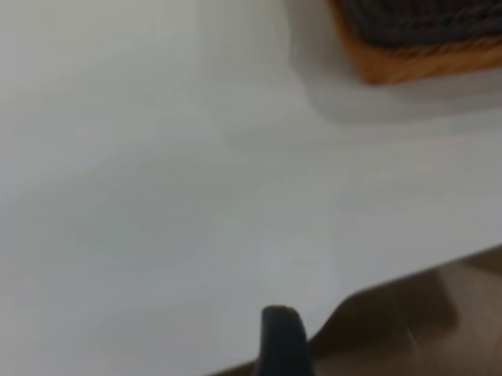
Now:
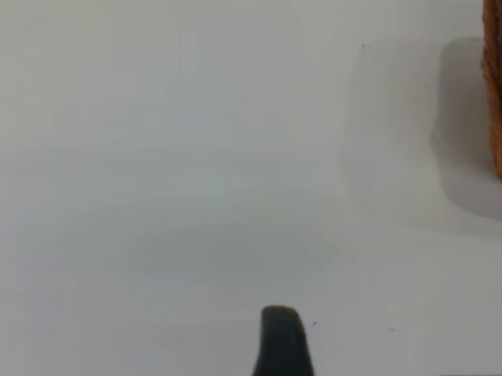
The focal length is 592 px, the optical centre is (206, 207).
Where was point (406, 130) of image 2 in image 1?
[266, 54]
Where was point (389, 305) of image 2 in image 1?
[292, 239]
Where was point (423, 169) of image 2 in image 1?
[292, 90]
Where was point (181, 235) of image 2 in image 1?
[72, 231]
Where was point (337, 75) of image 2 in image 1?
[183, 11]
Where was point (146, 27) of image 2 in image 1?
out of view
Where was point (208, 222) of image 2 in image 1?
[96, 209]
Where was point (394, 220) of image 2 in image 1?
[277, 151]
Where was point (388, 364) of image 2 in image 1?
[305, 296]
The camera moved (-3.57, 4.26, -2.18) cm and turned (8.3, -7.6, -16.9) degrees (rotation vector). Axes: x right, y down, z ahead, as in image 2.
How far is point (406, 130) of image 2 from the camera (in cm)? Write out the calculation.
In image 1: (266, 54)
Lens distortion: small
Without the rotation = (266, 54) rotated by (-8.3, 7.6, 16.9) degrees = (373, 174)
Disparity in y = 174 - 130 = 44 px
Pixels from centre = 174 - 207 = -33 px
Depth = (focal length * move down - pixels from centre * move ahead) / disparity = (592 * 4.26 - (-33) * (-2.18)) / 44 = (2521.92 - 71.94) / 44 = 2449.98 / 44 = 55.7 cm
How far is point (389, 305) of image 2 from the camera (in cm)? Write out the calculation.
In image 1: (292, 239)
Lens distortion: small
Without the rotation = (292, 239) rotated by (-8.3, 7.6, 16.9) degrees = (349, 364)
Disparity in y = 364 - 305 = 59 px
Pixels from centre = 364 - 207 = 157 px
Depth = (focal length * move down - pixels from centre * move ahead) / disparity = (592 * 4.26 - 157 * (-2.18)) / 59 = (2521.92 - (-342.26)) / 59 = 2864.18 / 59 = 48.5 cm
